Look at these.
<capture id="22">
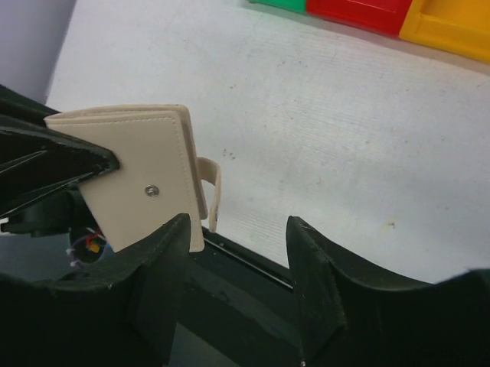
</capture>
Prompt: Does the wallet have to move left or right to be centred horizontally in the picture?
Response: right

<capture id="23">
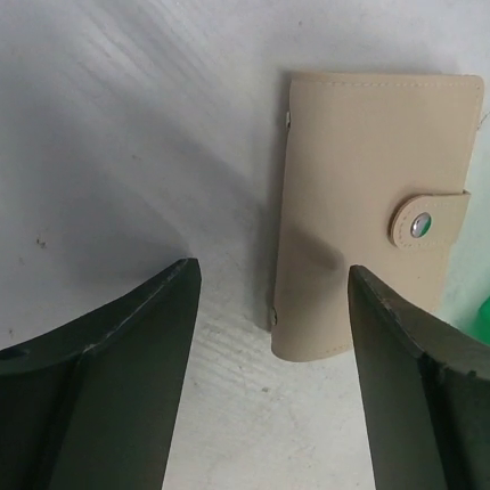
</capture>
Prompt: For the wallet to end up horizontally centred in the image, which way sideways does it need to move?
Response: left

